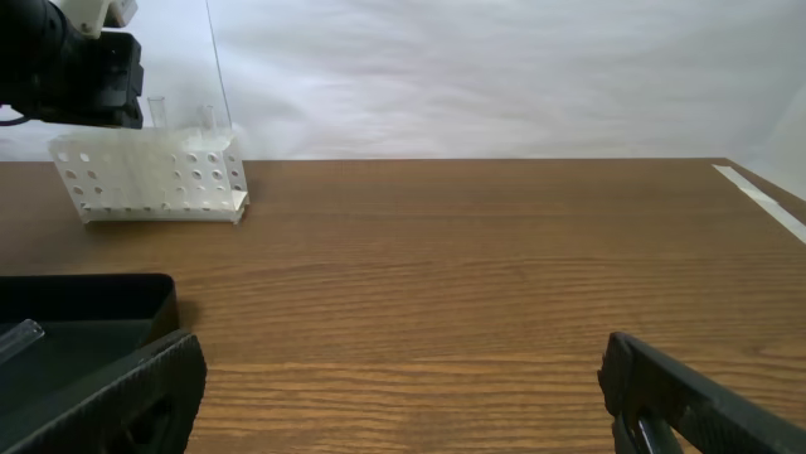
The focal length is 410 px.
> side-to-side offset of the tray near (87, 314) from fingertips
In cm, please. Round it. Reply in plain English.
It's 27 cm left.
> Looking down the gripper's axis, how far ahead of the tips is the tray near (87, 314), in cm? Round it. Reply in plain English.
Close to 15 cm.
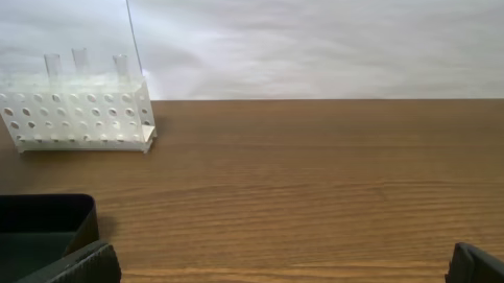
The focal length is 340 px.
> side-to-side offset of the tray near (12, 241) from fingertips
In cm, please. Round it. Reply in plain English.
It's 27 cm left.
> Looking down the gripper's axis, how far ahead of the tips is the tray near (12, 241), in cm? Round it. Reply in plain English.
Close to 14 cm.
